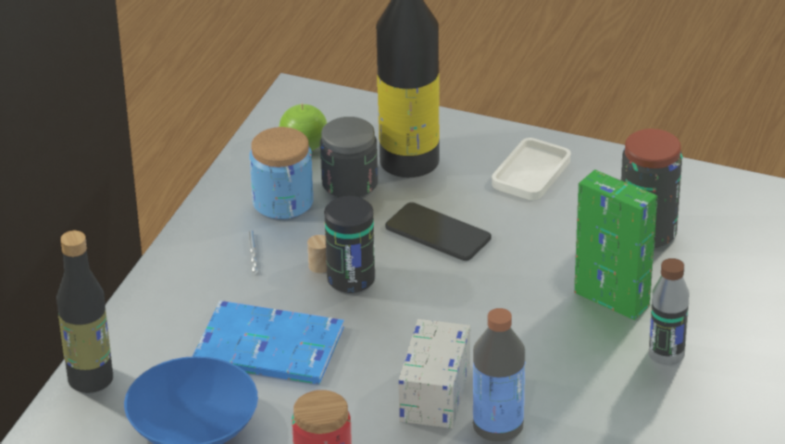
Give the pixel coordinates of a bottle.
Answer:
[669,314]

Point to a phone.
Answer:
(438, 231)

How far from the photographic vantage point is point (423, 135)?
3407 mm

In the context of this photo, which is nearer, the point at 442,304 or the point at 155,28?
the point at 442,304

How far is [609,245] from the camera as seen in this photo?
10.310ft

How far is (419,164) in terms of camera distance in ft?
11.271

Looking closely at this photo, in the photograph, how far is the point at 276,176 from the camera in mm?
3322

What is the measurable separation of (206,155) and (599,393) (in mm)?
1678

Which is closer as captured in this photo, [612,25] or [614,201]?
[614,201]

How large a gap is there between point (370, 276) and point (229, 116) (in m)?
1.513

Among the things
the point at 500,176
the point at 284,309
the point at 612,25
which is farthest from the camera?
the point at 612,25

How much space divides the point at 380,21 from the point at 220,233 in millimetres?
371

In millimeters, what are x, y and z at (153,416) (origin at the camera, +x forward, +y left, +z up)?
(3040, 304, -248)

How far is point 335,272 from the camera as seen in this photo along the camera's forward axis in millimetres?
3223

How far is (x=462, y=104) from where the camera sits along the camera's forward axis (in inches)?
185.60

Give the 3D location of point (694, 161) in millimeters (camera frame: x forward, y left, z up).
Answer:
(3467, -439, 88)

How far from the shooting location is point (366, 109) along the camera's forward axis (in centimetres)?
358.5

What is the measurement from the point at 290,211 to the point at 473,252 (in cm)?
27.0

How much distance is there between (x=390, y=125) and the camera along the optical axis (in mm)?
3401
